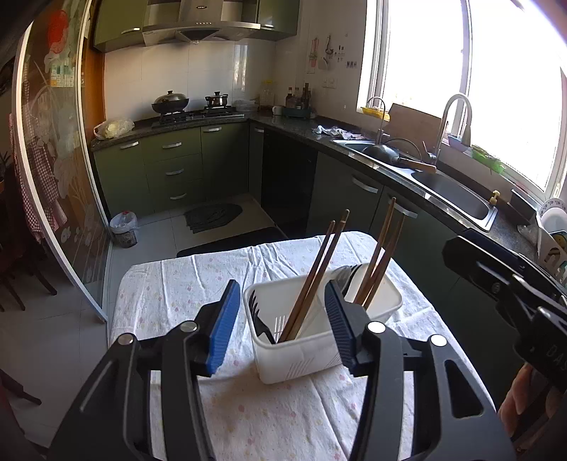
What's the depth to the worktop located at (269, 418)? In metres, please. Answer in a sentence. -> The estimated depth of the worktop located at (269, 418) from the camera is 0.198 m.
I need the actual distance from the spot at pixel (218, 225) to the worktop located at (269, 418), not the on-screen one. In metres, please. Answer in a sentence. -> The distance from the spot at pixel (218, 225) to the worktop located at (269, 418) is 1.577 m.
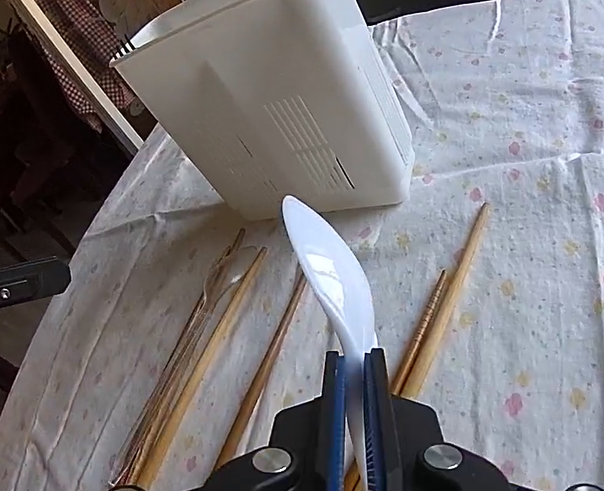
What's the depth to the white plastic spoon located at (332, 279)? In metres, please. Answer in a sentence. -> The estimated depth of the white plastic spoon located at (332, 279) from the camera is 0.128 m.
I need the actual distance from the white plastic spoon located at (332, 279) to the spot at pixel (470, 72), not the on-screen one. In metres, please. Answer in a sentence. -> The distance from the white plastic spoon located at (332, 279) to the spot at pixel (470, 72) is 0.294 m.
